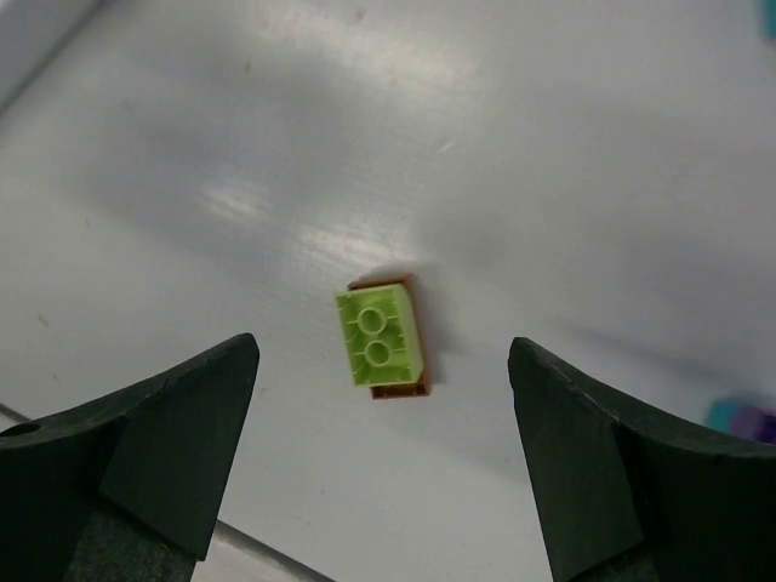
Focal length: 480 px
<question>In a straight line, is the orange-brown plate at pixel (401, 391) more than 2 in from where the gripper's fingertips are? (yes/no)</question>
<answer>Yes</answer>
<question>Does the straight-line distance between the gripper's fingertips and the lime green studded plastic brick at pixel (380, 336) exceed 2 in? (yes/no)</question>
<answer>Yes</answer>
